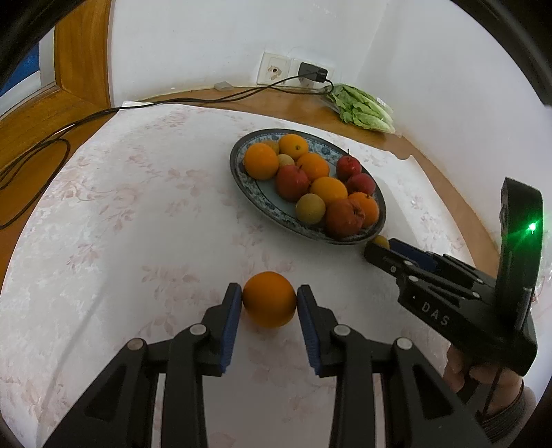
1. For this image, determine the depth of the blue patterned plate at (x=242, y=172).
19.2 cm
2. whats closer to the camera the small yellow-brown fruit at (x=381, y=241) or the spot at (x=283, y=346)
The spot at (x=283, y=346)
3. Are the camera and the spot at (x=257, y=189) separated by more than 30 cm? Reply YES or NO.
NO
4. Which is at a greater distance from the camera, the spot at (x=339, y=87) or the spot at (x=282, y=177)?
The spot at (x=339, y=87)
